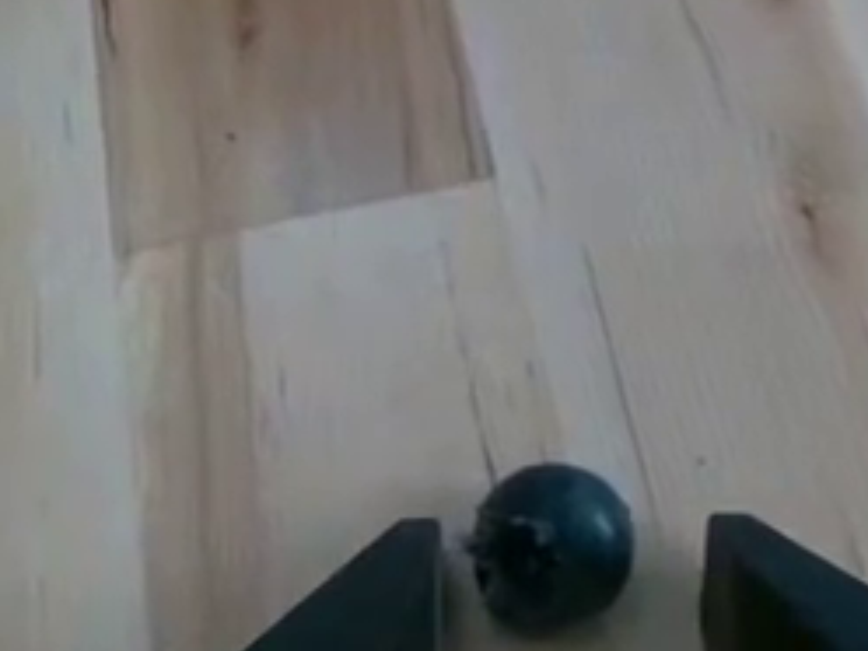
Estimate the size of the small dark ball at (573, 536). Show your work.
Real size ≈ 1.5 cm
Edges: (478, 575), (628, 515)
Apparent size = √((628 − 478)² + (575 − 515)²) = 162 px
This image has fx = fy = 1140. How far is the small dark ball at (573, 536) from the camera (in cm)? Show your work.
Depth = focal length × real size ÷ apparent size = 1140 × 1.5 ÷ 162 = 10.6 cm
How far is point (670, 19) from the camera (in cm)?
14.0
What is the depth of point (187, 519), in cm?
11.8
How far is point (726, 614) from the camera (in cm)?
9.6
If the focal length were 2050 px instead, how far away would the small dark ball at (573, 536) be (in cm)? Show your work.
Depth = focal length × real size ÷ apparent size = 2050 × 1.5 ÷ 162 = 19.0 cm
